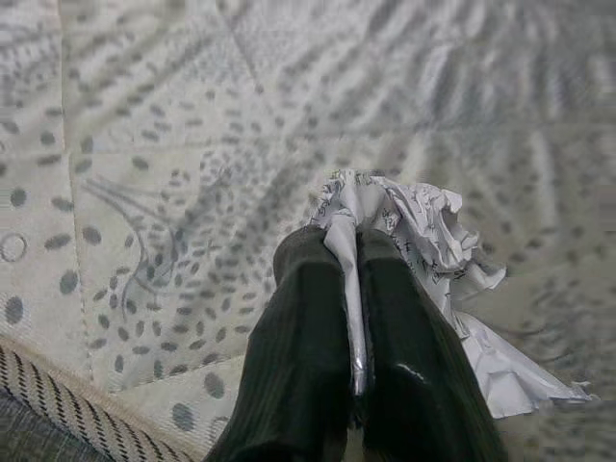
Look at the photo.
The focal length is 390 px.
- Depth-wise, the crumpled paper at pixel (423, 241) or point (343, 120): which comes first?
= crumpled paper at pixel (423, 241)
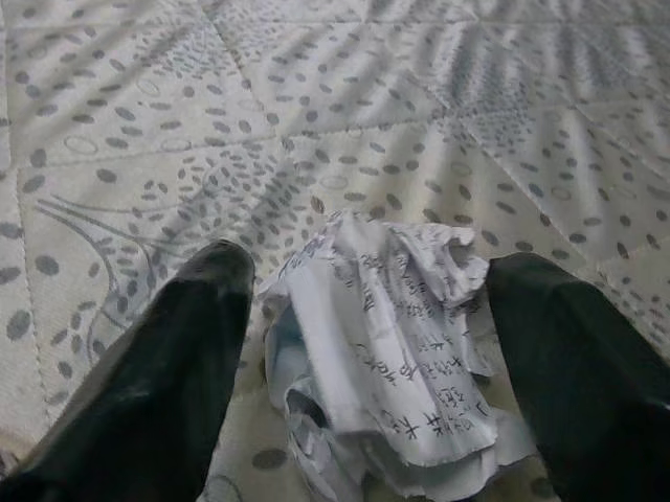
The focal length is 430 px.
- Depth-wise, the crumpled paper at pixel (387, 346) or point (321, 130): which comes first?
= crumpled paper at pixel (387, 346)
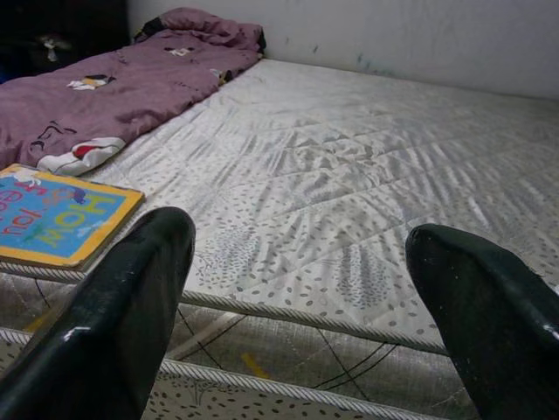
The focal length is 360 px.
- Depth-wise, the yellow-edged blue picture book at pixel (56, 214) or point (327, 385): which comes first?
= point (327, 385)
